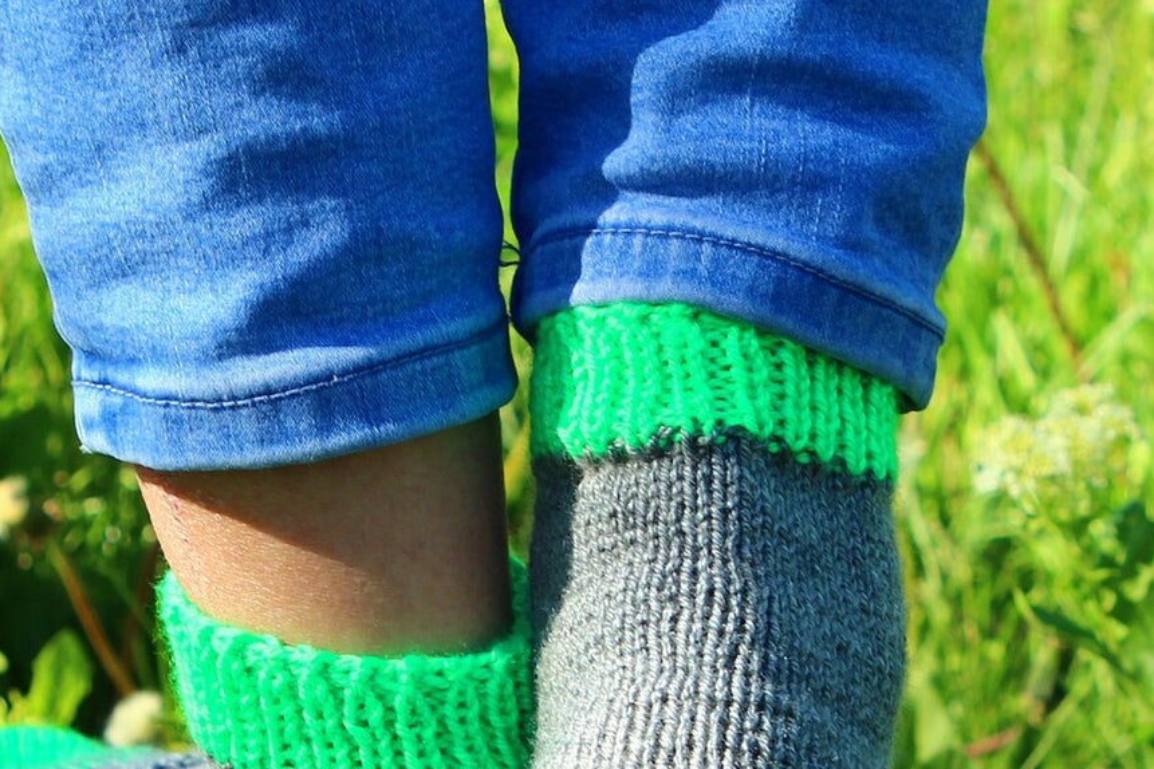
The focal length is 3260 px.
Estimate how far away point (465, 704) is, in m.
0.718
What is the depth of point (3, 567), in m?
1.318
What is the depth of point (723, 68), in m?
0.668
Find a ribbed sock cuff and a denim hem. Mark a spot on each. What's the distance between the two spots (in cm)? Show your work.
Ribbed sock cuff: pixel (358, 714), depth ≈ 70.8 cm
Denim hem: pixel (302, 413), depth ≈ 66.7 cm
Offset across the image ≈ 6.2 cm
Depth offset = 70.8 − 66.7 = 4.1 cm
Distance = √(offset across the image² + depth offset²) = √(6.2² + 4.1²) = 7.4 cm
